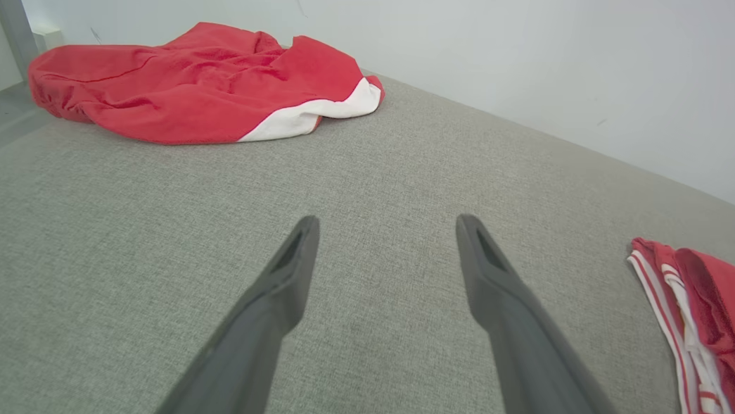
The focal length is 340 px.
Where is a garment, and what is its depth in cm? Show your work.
Location: (219, 61)
Opposite edges: (30, 88), (376, 77)
Span in the image = √((376 - 30)² + (88 - 77)²) = 346 px
Physical span ≈ 32.2 cm
Distance = focal length × physical span / span in the image = 340 × 32.2 / 346 = 31.6 cm
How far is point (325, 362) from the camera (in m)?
0.187
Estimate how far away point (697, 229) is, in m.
0.358
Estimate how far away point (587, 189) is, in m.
0.356
